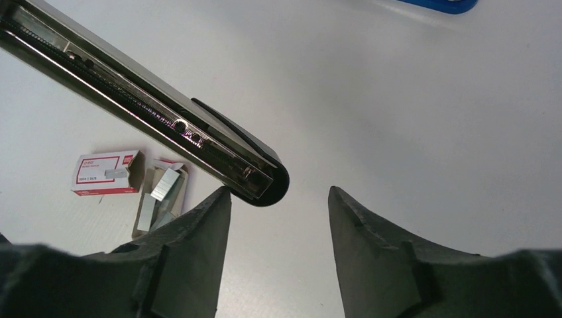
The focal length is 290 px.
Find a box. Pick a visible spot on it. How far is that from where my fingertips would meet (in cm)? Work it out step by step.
Where the fingertips would meet: at (279, 192), depth ≈ 14.9 cm
Box: at (108, 172), depth ≈ 27.0 cm
Ahead = object depth - fingertip depth = 27.0 - 14.9 = 12.1 cm
Right of the fingertips ≈ -16.6 cm
Down from the fingertips ≈ -0.4 cm
Total distance = √(ahead² + right² + down²) = √(12.1² + (-16.6)² + (-0.4)²) = 20.5 cm
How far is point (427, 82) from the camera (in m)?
0.240
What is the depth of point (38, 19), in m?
0.110
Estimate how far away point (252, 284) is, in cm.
24.0
